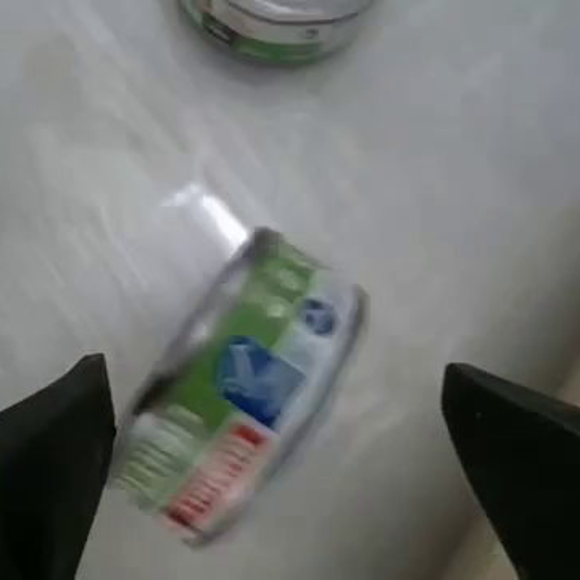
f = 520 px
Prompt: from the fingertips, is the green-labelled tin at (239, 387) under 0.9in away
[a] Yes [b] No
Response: a

